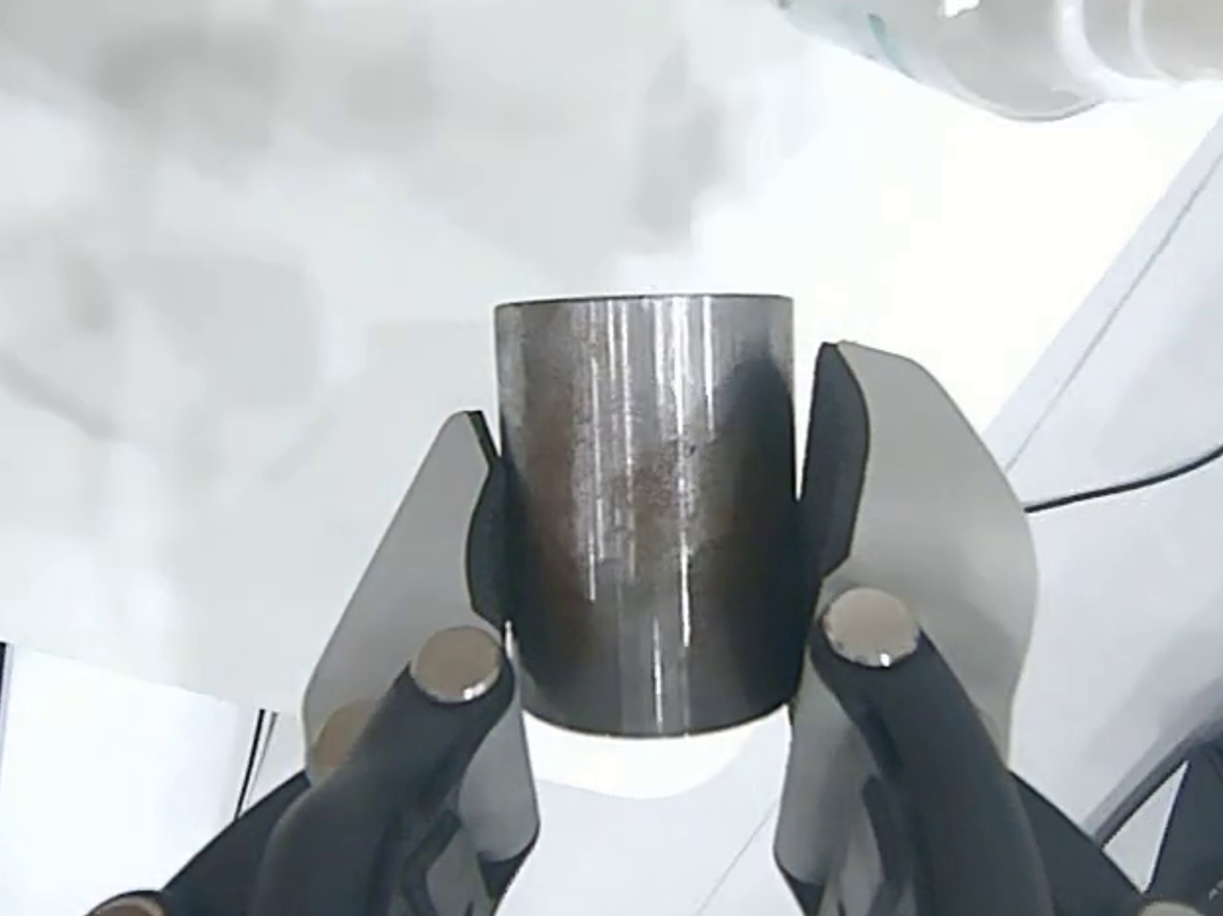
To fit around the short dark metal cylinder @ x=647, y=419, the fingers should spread 0.031 m.
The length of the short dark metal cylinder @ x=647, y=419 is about 0.046 m.
